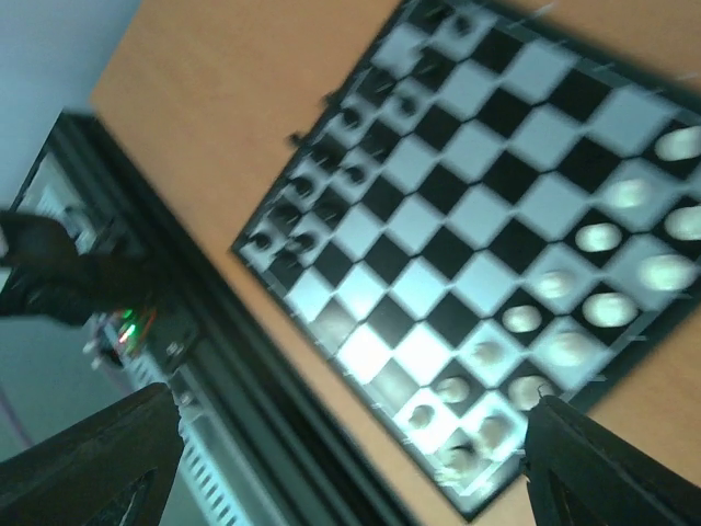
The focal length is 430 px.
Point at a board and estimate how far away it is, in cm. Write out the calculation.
Location: (478, 232)
Edge pixels: (330, 362), (638, 71)
Span in the image = sqrt((638 - 330)**2 + (362 - 71)**2) = 424 px
Actual span ~ 27.6 cm
Distance from the camera = focal length * actual span / span in the image = 430 * 27.6 / 424 = 28.0 cm
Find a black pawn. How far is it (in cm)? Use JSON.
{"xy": [302, 185], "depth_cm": 35.3}
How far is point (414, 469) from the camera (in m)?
0.302
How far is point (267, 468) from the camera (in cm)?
36.6
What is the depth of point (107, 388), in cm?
47.3
